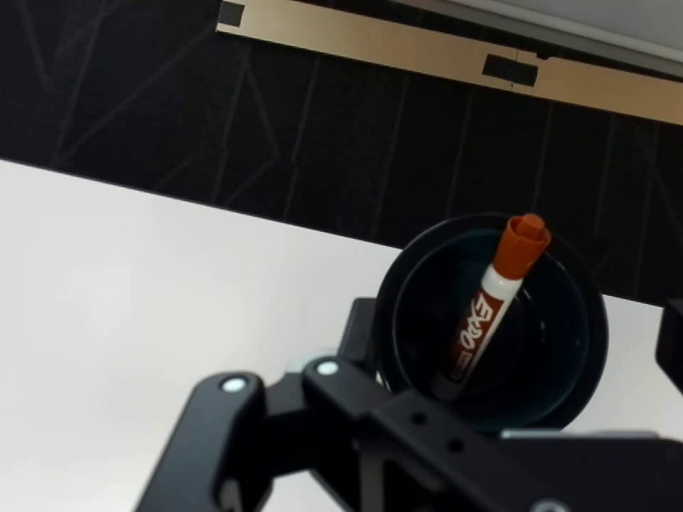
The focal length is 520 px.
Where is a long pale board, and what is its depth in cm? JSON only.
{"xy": [284, 22], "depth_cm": 112.3}
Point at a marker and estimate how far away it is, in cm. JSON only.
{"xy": [524, 242], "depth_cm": 21.6}
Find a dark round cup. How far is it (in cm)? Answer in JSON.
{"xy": [537, 374], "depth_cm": 27.2}
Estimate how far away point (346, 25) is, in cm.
114.3
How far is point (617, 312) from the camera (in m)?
0.328
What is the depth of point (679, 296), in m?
1.155
